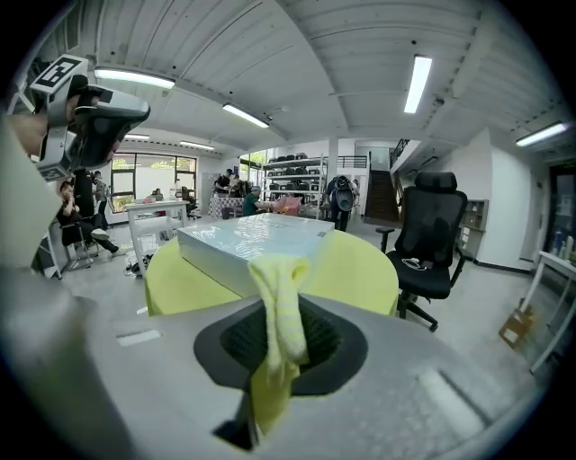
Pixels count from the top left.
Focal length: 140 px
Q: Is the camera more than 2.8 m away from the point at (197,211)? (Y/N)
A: Y
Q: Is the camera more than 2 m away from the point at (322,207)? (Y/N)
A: Y
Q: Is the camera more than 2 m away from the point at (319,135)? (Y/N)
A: Y
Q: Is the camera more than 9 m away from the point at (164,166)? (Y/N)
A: N
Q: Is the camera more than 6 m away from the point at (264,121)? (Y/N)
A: N
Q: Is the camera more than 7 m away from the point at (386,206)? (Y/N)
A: N
